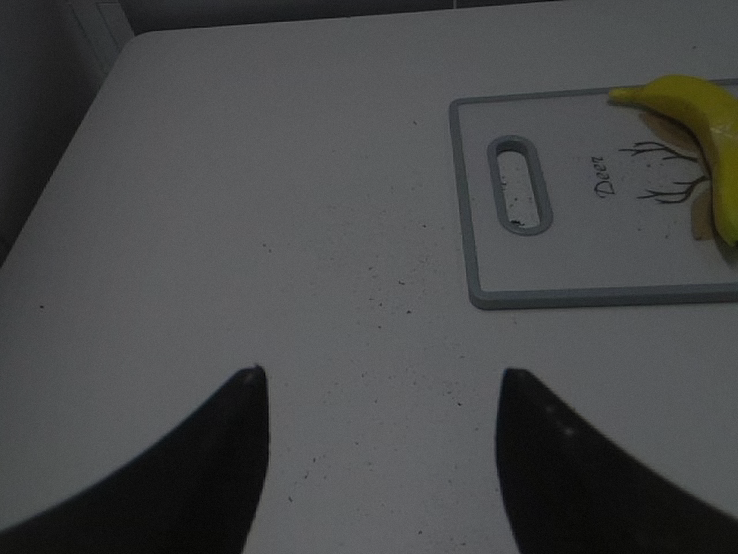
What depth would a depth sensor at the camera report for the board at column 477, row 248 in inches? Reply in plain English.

It's 16.6 inches away.

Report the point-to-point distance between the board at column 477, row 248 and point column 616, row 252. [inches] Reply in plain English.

Best guess: 3.8 inches.

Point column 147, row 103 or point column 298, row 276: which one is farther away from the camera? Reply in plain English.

The more distant is point column 147, row 103.

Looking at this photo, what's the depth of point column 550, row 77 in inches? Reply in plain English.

21.6 inches, roughly.

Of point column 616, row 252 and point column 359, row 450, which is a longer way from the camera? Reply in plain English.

Looks like point column 616, row 252.

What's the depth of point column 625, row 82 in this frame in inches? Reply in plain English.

Looks like 21.0 inches.

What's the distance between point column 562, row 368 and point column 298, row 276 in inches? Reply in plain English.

My estimate is 7.7 inches.

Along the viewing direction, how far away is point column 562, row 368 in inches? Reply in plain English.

Looks like 14.1 inches.

